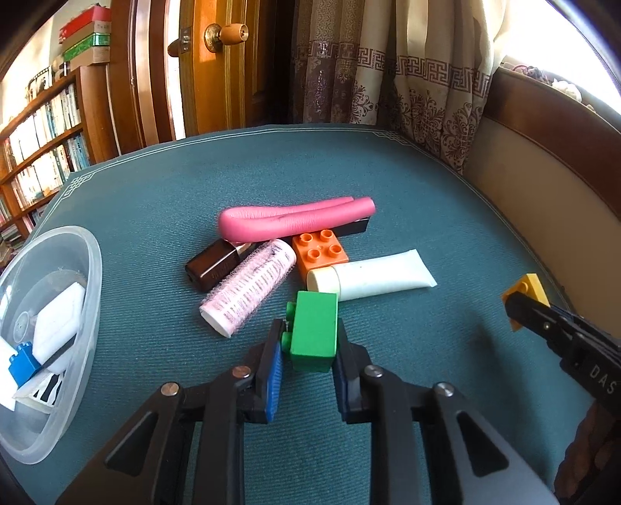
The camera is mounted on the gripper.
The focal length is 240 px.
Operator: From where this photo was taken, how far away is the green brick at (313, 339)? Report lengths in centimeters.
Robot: Around 10 centimeters
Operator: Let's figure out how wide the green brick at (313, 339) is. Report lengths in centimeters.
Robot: Around 2 centimeters
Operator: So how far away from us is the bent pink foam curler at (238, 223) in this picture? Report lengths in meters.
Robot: Around 0.15 meters
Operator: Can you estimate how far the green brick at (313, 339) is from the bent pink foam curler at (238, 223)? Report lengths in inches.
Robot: Around 4 inches
